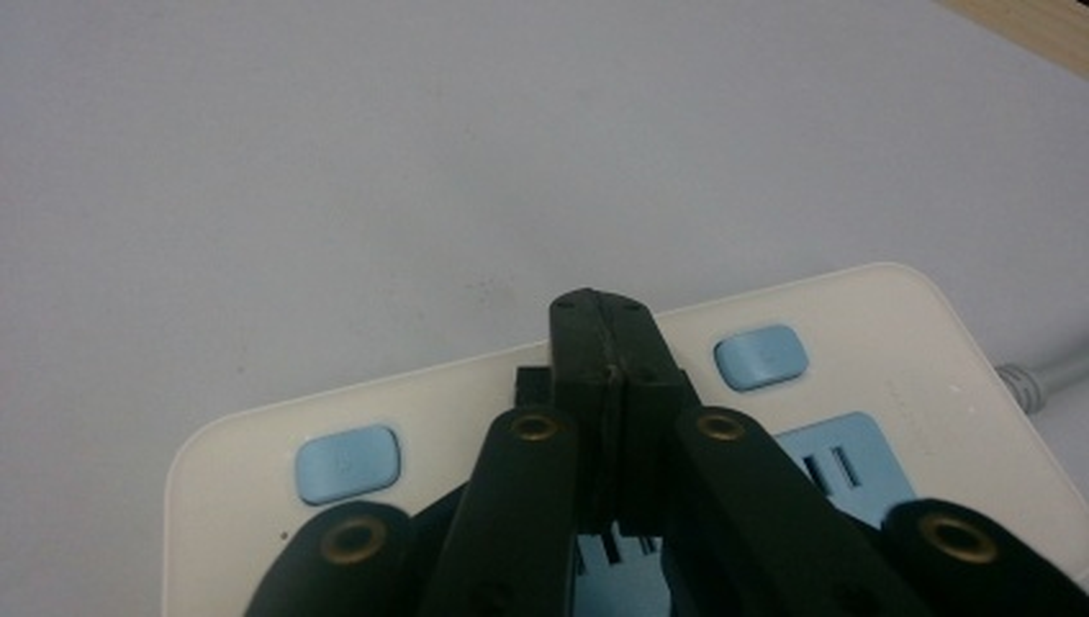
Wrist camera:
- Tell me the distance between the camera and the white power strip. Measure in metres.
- 0.119 metres.
